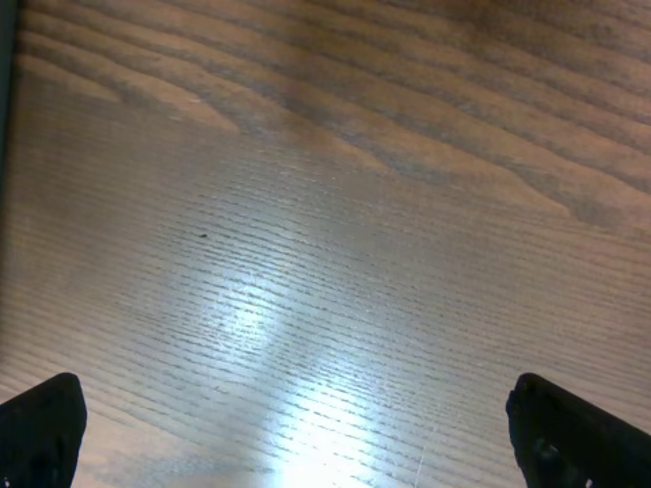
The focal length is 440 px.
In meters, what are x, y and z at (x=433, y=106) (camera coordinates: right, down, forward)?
(0.048, -0.062, 0.203)

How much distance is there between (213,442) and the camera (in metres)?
0.252

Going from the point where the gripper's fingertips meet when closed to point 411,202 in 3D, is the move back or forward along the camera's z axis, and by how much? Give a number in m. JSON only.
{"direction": "forward", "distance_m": 0.120}

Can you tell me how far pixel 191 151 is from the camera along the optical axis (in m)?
0.212

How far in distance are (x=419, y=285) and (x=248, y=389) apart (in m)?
0.110

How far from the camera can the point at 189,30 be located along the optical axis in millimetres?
199

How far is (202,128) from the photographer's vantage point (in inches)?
8.23

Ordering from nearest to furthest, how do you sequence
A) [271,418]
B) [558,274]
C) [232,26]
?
[232,26] → [558,274] → [271,418]

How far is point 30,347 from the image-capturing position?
0.242 meters

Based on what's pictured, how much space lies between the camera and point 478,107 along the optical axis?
0.666 feet

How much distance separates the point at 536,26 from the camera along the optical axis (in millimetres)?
194

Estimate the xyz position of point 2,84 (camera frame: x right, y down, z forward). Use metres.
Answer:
(-0.154, -0.076, 0.196)

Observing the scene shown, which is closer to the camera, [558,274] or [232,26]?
[232,26]

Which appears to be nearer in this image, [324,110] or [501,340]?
[324,110]

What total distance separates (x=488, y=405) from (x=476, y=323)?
48 millimetres

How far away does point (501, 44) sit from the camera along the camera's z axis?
19.6cm

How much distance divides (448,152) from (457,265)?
55 mm

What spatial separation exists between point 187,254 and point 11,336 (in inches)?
4.81

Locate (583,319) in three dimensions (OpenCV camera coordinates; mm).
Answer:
(127, 37, 225)

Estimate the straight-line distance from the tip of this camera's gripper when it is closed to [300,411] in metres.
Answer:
0.161

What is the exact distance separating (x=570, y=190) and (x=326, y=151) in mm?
114

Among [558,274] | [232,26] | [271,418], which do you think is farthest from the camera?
[271,418]

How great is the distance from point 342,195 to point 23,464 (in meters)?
0.165

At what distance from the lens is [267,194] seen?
216mm

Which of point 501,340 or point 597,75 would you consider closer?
point 597,75

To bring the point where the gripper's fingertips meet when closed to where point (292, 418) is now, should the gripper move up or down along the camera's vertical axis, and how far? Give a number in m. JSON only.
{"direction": "down", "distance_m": 0.064}

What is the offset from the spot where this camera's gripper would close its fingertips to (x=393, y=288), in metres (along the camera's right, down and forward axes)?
(0.042, -0.012, 0.130)
